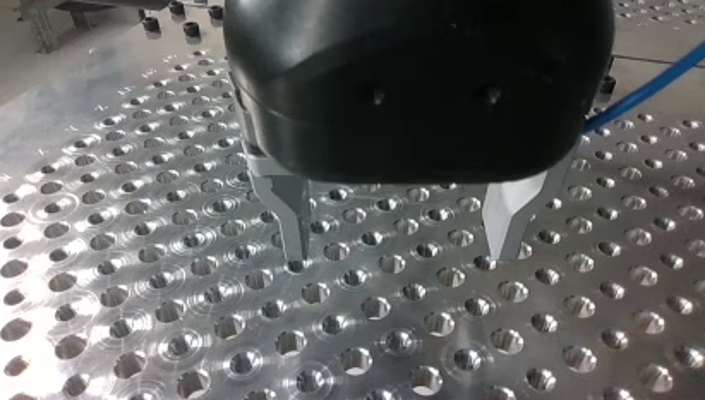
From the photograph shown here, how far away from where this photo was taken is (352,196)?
0.204m

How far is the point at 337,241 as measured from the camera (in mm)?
184

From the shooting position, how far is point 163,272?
17.4 cm

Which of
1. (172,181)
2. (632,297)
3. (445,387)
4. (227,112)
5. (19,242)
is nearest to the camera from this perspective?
(445,387)

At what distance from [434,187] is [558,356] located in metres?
0.083

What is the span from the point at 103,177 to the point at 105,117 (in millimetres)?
50

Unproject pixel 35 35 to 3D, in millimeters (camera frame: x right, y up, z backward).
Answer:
(-1157, 600, -1940)

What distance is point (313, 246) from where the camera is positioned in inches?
7.20

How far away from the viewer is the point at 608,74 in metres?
0.283

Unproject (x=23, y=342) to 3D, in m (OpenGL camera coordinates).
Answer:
(-0.096, -0.042, -0.153)

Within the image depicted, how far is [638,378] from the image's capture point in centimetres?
14.0

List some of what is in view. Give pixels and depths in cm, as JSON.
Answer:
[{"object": "perforated tabletop", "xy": [163, 297], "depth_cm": 16.5}]

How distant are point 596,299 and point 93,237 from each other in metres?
0.171

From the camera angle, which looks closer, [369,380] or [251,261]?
[369,380]

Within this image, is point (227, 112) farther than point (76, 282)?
Yes

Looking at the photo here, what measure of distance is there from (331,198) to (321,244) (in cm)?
2.8

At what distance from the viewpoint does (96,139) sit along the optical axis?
23.8 centimetres

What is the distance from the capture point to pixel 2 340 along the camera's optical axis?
153 millimetres
